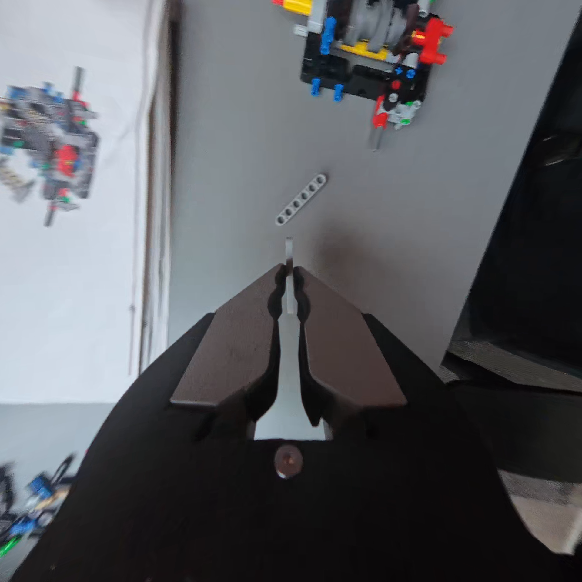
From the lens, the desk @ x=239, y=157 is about 6.7 inches away.
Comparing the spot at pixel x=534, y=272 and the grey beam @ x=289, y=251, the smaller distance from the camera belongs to the grey beam @ x=289, y=251.
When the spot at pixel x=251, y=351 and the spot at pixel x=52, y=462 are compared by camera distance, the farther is the spot at pixel x=52, y=462.
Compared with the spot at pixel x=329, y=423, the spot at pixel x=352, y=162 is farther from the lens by 4.2 inches.
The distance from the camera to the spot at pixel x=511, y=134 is 7.6 inches.
